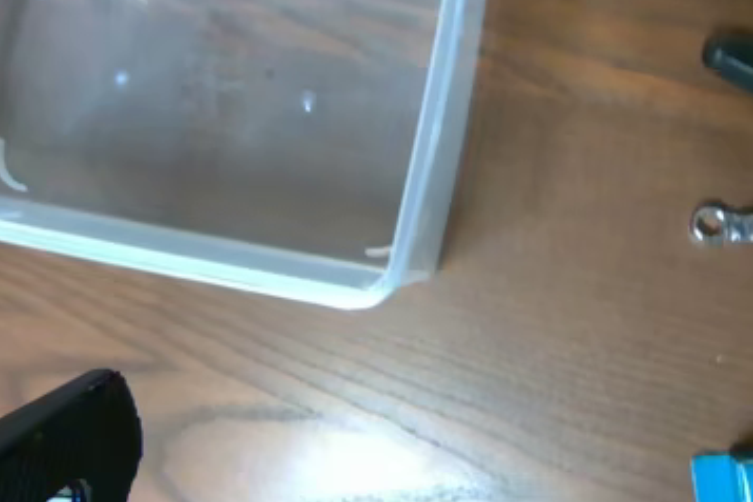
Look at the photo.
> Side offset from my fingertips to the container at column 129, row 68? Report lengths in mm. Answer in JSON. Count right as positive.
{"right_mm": -185}
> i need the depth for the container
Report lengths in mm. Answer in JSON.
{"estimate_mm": 396}
